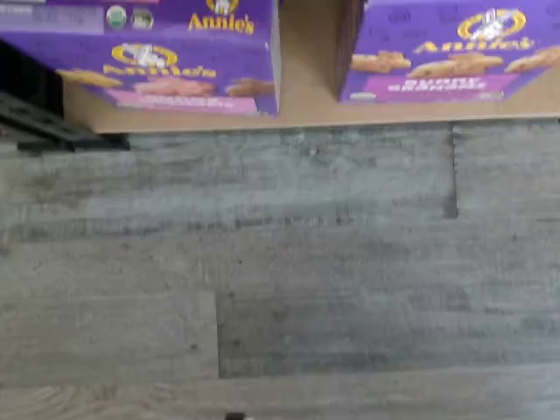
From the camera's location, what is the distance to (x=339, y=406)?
1.678 feet

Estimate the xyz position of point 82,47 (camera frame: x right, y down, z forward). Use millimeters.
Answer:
(-106, -89, 274)

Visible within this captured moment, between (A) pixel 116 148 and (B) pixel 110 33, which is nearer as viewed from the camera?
(B) pixel 110 33

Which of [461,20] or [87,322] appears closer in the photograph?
[461,20]

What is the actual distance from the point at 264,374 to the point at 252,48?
345 millimetres

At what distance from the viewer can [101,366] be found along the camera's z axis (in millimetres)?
521

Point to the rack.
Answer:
(36, 105)

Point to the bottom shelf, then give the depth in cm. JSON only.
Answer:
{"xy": [305, 88], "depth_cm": 45.3}

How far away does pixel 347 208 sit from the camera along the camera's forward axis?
0.518m

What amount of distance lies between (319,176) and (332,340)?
0.161 metres

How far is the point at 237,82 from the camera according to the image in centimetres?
32.9

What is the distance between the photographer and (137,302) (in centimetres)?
52.2

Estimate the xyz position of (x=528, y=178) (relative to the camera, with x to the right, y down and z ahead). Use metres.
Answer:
(0.233, -0.040, 0.514)

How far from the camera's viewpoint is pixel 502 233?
1.682 feet

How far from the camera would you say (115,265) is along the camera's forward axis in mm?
524

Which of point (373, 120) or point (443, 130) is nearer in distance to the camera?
point (373, 120)

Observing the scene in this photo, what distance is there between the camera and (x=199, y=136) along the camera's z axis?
527mm

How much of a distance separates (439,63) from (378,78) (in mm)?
47

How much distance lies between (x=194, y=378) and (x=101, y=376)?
0.091 m
